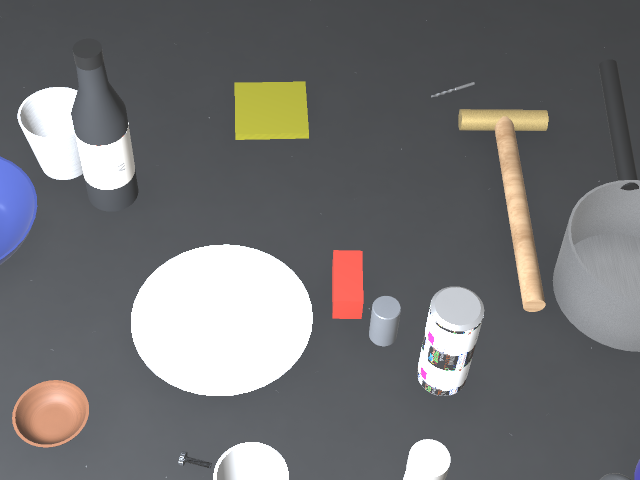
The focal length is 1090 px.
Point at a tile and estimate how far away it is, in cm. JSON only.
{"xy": [271, 110], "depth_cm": 139.1}
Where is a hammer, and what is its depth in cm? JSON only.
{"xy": [514, 189], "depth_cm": 130.3}
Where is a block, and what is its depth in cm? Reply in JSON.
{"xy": [347, 284], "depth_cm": 119.8}
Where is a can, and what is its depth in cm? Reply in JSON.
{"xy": [449, 340], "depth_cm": 106.7}
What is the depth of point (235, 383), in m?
1.139
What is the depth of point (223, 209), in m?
1.302
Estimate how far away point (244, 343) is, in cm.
118.3
